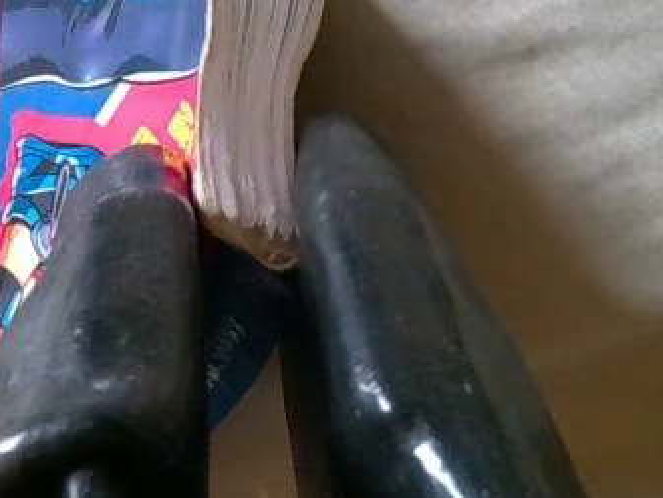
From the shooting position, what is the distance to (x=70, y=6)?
0.115 meters

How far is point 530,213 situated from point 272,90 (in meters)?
0.035

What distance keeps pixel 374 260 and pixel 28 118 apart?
8.0 centimetres

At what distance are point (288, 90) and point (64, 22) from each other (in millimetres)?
46

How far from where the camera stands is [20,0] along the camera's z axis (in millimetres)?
121

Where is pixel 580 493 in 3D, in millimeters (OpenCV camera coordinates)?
(19, 19, 67)

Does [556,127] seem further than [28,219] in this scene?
No

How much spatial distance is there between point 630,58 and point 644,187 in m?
0.015

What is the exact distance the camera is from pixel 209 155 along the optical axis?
0.079 m

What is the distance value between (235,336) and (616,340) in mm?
50

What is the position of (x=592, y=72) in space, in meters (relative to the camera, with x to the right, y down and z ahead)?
(0.030, -0.020, 0.097)

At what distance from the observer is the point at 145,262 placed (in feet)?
0.203

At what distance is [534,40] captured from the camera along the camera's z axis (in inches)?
3.83

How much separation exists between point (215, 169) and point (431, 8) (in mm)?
38

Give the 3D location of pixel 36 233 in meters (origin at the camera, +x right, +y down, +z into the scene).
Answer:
(-0.048, -0.003, 0.124)

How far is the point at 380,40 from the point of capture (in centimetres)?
10.1

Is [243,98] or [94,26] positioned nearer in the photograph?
[243,98]

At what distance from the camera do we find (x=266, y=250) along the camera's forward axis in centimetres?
7.7

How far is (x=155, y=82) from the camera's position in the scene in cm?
10.5

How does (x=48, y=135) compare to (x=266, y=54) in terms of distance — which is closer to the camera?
(x=266, y=54)

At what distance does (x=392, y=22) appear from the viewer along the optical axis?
101 mm
